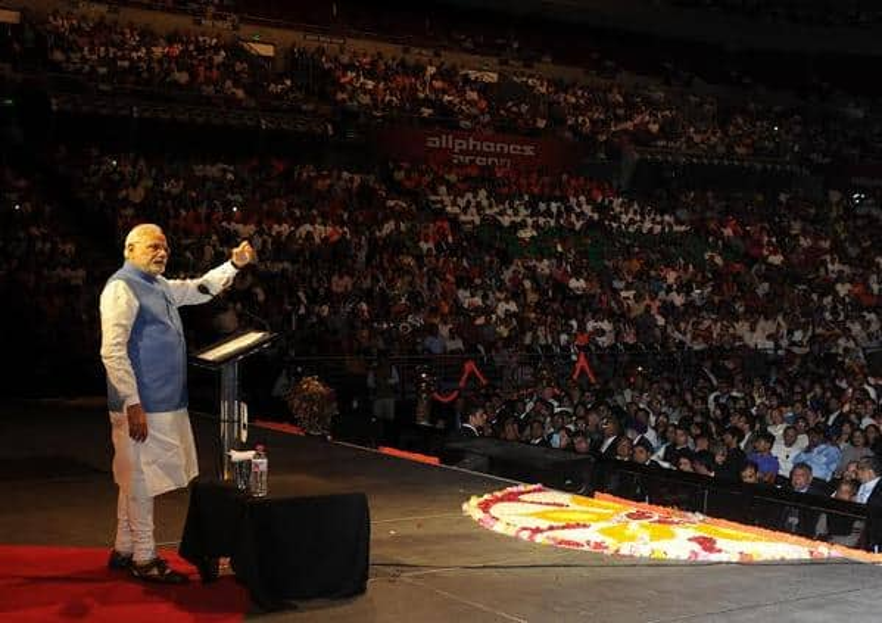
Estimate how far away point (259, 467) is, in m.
5.77
